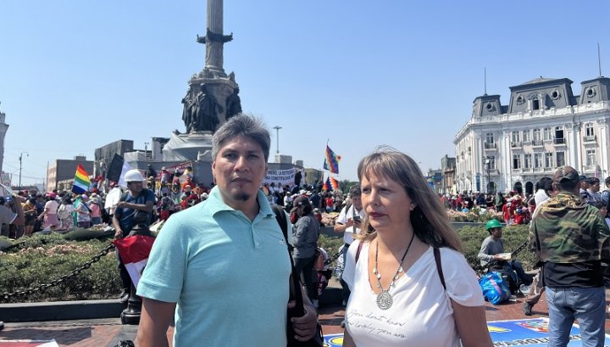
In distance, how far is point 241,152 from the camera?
2422mm

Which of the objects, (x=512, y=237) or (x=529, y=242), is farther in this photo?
(x=512, y=237)

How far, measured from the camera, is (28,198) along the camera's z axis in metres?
17.2

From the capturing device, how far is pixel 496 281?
7.62 metres

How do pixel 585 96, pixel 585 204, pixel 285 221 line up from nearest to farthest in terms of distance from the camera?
pixel 285 221 → pixel 585 204 → pixel 585 96

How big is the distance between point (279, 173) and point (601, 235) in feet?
63.2

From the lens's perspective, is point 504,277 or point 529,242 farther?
point 504,277

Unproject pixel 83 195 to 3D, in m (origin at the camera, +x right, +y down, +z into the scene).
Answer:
(-8.65, 0.86, 18.30)

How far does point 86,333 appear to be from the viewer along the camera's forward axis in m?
5.93

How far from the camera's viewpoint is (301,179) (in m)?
27.2

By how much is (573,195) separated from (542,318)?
3.14m

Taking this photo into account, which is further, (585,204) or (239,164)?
(585,204)

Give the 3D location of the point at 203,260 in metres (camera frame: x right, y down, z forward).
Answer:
(-0.45, 0.39, 2.11)

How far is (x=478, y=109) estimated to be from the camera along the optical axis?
73.9 meters

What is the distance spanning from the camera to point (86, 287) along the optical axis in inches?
298

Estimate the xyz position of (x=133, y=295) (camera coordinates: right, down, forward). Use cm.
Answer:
(-228, 162, 623)

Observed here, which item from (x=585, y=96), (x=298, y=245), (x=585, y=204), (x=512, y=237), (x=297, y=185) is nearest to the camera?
(x=585, y=204)

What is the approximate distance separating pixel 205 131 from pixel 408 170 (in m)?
30.1

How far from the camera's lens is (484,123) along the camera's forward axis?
70.9m

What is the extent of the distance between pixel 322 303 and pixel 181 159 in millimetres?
25193

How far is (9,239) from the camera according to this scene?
1217 cm

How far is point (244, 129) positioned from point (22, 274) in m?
6.79

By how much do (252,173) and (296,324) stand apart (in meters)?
0.78
